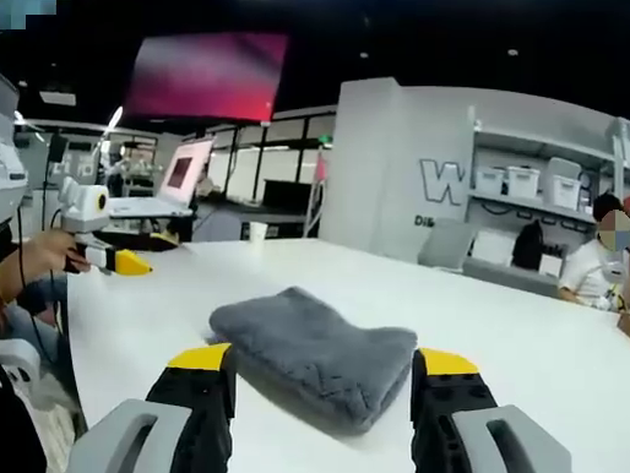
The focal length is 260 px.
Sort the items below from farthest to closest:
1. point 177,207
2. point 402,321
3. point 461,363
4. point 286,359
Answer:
point 177,207
point 402,321
point 286,359
point 461,363

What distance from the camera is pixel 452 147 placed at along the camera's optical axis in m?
2.403

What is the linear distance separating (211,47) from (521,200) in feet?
7.359

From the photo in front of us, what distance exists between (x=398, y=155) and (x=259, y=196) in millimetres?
2706

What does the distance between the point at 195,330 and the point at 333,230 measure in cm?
278.0

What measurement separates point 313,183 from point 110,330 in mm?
2905

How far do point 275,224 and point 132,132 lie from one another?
4.374 meters

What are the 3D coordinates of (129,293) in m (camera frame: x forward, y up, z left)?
(0.408, -0.114, 0.365)

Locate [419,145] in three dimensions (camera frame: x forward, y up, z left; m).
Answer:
(2.592, 1.008, -1.164)

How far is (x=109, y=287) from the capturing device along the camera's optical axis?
40.4cm

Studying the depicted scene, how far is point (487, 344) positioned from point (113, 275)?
824mm

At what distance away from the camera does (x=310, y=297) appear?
42.5cm

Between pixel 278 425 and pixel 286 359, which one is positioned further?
pixel 286 359

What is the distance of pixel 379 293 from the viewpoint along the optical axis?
677 millimetres

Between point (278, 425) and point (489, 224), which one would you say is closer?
point (278, 425)

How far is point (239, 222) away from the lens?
2.471 m

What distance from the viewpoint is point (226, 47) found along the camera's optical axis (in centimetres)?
67.7

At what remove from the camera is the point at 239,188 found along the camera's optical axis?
4864 millimetres

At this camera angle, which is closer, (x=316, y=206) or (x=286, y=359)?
(x=286, y=359)

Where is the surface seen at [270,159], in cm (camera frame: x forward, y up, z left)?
(445.2, 136.6, 79.6)

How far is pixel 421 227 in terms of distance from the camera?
2627 mm

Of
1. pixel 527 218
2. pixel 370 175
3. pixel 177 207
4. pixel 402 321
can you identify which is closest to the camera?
pixel 402 321

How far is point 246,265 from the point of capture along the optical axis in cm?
76.2
